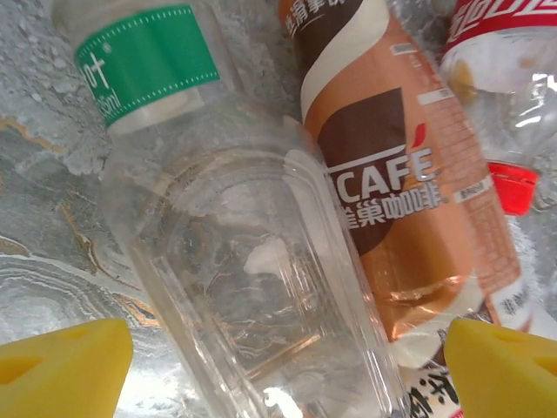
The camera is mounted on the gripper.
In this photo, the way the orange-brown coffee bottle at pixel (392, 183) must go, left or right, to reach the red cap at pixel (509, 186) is right.
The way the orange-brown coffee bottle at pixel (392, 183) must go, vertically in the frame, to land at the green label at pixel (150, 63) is up.
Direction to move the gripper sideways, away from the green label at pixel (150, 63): right.
